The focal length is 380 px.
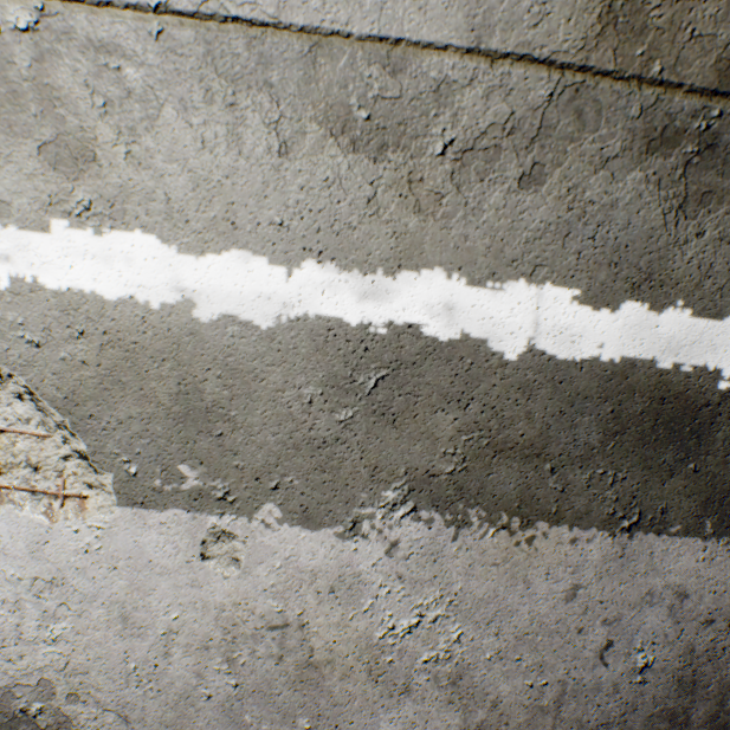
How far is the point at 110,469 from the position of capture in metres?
0.85

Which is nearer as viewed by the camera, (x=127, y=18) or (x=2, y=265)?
(x=127, y=18)

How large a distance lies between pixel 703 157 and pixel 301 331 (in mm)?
865

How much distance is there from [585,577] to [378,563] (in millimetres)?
494

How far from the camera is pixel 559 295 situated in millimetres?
790

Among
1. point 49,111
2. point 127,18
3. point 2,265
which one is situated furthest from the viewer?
point 2,265

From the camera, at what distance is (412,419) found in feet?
2.70

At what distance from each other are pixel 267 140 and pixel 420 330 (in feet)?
1.56

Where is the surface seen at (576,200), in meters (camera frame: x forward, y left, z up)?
(0.75, -0.42, 0.33)

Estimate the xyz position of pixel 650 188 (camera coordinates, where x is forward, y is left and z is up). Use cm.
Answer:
(75, -57, 35)

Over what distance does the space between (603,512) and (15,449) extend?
1.34 metres

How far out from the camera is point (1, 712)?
0.91 metres

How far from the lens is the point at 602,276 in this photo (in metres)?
0.79

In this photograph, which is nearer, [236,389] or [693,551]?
[236,389]

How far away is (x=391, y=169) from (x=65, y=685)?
139cm

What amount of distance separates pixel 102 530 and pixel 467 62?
4.02 ft

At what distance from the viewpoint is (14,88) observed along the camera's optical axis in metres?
0.72

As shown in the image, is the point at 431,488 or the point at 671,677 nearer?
the point at 431,488

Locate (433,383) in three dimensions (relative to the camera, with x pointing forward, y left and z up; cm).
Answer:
(81, -15, -4)

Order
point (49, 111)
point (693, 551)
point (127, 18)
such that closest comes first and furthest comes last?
point (127, 18) < point (49, 111) < point (693, 551)

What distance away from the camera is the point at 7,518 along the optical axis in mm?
860

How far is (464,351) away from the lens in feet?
2.63

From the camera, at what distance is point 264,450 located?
0.84 m
